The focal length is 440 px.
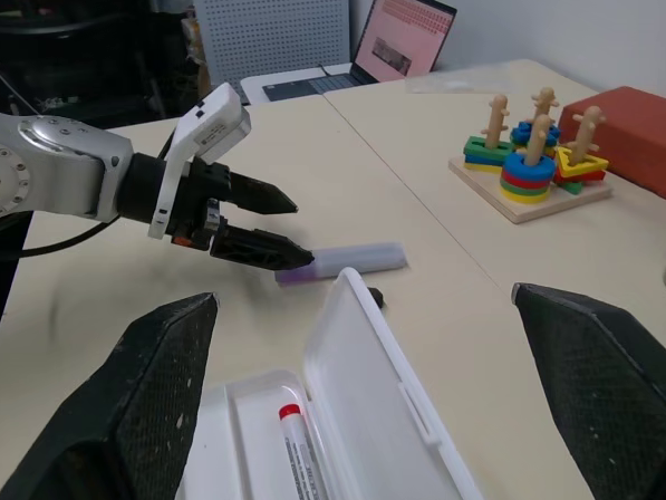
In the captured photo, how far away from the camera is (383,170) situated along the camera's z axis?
565 millimetres

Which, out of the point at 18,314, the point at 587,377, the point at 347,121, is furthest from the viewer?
the point at 347,121

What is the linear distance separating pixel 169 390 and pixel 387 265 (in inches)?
13.83

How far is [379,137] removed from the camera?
2.081 feet

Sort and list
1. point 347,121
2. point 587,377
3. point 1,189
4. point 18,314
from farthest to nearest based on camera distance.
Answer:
point 347,121
point 18,314
point 1,189
point 587,377

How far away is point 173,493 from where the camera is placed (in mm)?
74

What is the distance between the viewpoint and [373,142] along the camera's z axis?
0.622 m

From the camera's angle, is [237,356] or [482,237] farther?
[482,237]

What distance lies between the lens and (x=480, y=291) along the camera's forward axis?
394mm

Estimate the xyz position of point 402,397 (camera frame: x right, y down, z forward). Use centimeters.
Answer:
(3.0, 6.3, 18.7)

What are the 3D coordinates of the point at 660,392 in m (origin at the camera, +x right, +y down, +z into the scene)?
(0.045, 0.020, 0.060)

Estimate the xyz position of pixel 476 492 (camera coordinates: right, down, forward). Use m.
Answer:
(0.049, 0.082, 0.147)

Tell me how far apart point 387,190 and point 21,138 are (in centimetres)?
36.8

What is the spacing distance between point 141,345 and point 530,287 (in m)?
0.083

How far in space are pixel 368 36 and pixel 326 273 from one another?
1032mm

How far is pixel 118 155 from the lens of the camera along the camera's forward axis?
295mm

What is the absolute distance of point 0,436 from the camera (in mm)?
281

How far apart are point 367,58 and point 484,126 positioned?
0.682 metres

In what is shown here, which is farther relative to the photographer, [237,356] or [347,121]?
[347,121]

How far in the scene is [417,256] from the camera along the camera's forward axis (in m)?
0.435

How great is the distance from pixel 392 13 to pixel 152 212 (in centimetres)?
104.2

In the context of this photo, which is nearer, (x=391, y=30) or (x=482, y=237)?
(x=482, y=237)

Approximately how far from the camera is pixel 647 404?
0.062m
